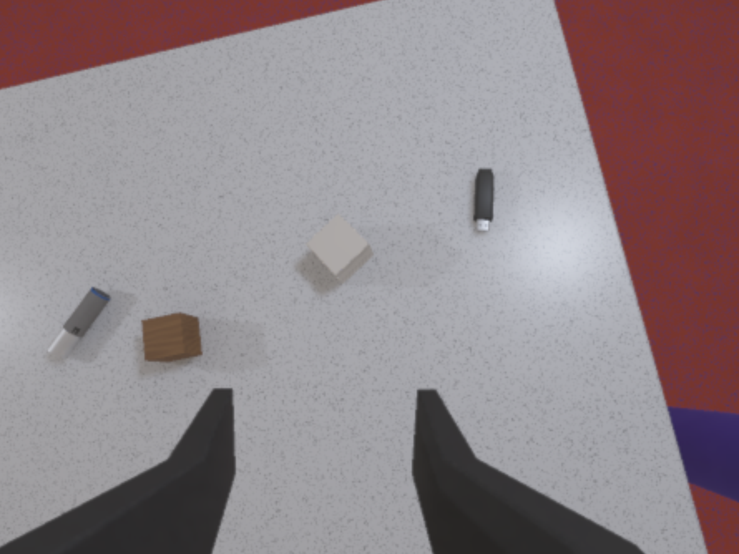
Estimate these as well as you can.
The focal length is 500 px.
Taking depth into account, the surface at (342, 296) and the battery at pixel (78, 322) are 0.178 m apart.
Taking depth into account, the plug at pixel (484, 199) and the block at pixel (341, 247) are 0.097 m apart.
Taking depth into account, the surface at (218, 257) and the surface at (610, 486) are 0.280 m apart.
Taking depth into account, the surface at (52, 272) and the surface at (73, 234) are 0.031 m apart.
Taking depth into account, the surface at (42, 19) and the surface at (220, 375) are 1.635 m apart.
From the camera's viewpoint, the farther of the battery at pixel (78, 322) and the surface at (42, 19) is the surface at (42, 19).
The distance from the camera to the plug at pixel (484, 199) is 0.318 m.
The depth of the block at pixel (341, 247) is 0.302 m.
